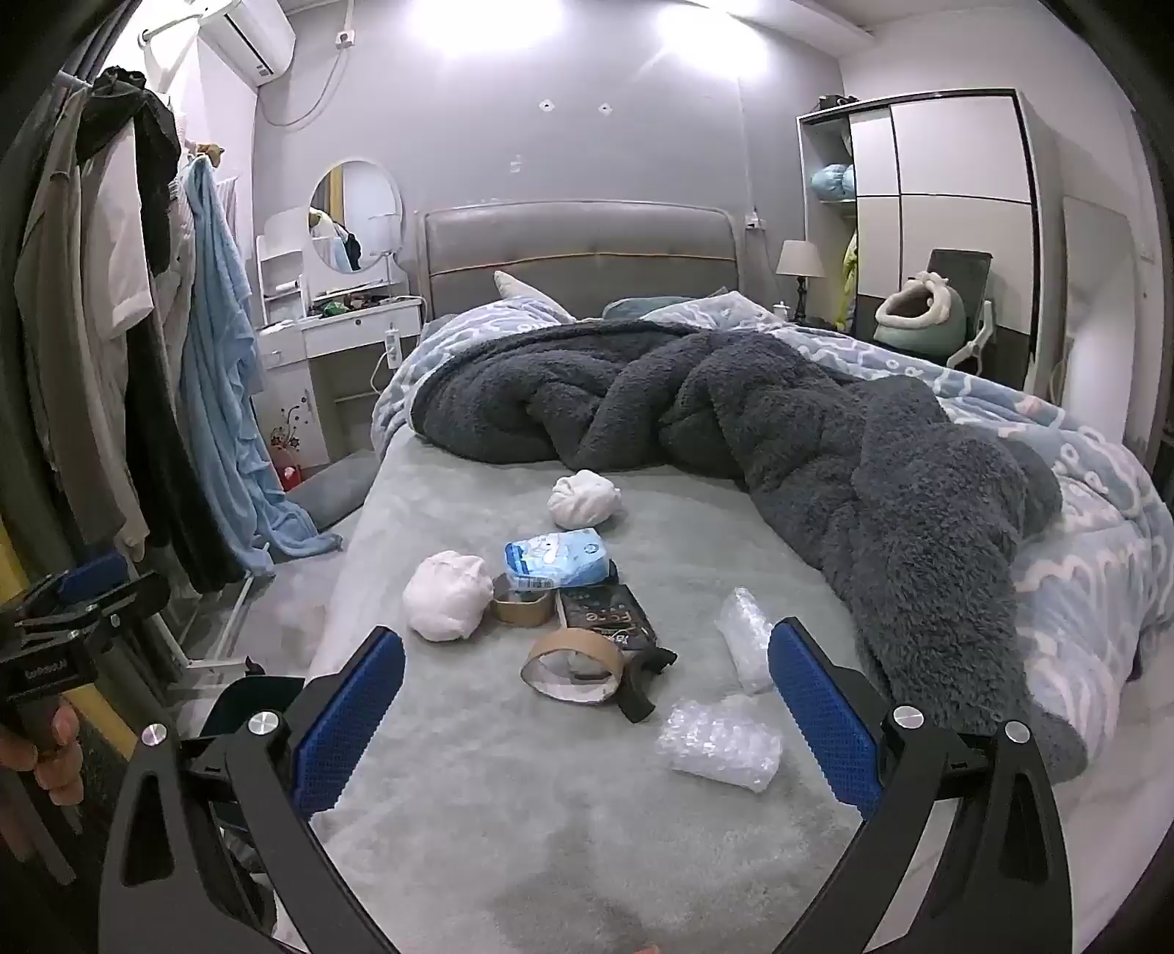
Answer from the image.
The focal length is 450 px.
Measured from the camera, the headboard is 1.79 m away.
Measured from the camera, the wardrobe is 1.42 m away.
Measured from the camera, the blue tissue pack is 0.34 m away.
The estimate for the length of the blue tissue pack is 0.08 m.
